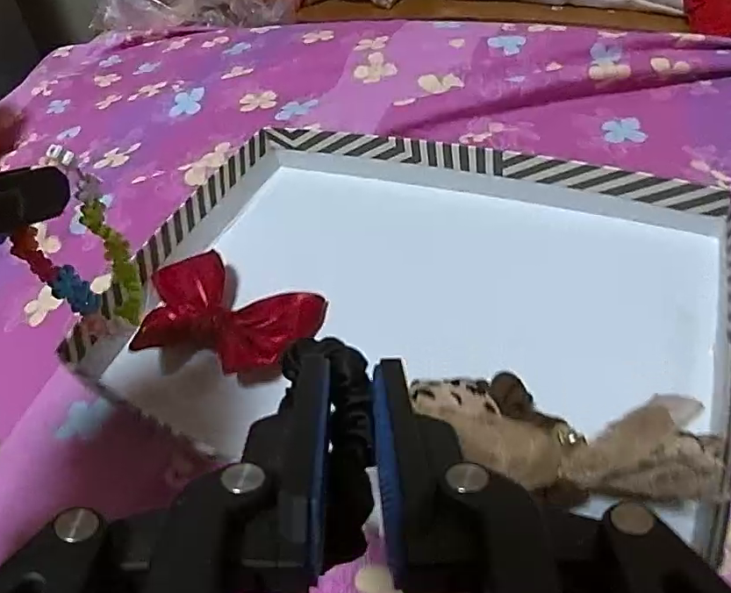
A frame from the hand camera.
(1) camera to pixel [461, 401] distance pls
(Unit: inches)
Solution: Pixel [461, 401] sits about 8.0 in away.
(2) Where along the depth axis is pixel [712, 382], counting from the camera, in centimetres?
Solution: Depth: 21.9 cm.
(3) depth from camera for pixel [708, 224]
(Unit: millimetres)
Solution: I'd say 268 mm.
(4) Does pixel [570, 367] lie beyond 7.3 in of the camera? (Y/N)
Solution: Y
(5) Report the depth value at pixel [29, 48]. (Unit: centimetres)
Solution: Depth: 117.1 cm.
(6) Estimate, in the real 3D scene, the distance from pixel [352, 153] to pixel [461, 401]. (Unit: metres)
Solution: Around 0.216 m, point to point.
